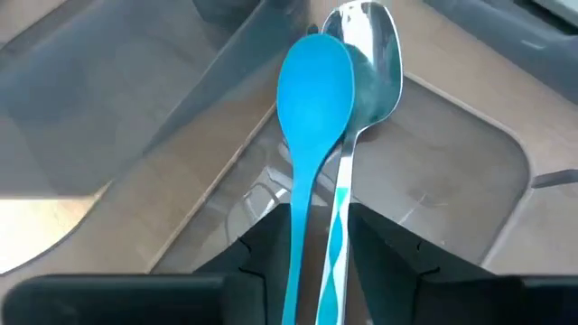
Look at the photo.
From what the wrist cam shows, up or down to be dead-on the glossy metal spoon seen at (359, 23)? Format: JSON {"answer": "up"}
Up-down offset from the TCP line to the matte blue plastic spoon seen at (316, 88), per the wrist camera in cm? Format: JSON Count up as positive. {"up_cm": 4}
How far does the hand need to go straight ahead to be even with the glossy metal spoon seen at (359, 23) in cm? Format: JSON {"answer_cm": 5}
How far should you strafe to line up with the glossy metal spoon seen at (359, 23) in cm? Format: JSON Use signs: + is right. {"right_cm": 2}
